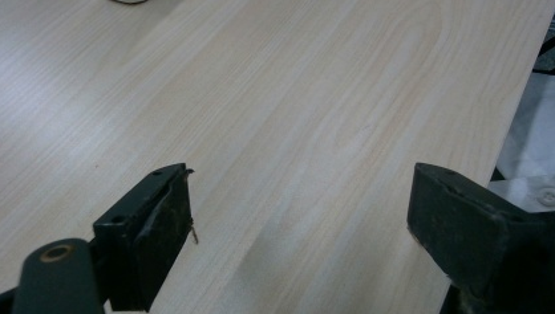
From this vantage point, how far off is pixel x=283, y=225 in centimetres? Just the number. 12.9
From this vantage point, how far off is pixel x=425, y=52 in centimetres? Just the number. 16.4
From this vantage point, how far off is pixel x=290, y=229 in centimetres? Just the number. 12.7
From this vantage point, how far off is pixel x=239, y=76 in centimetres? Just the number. 18.3
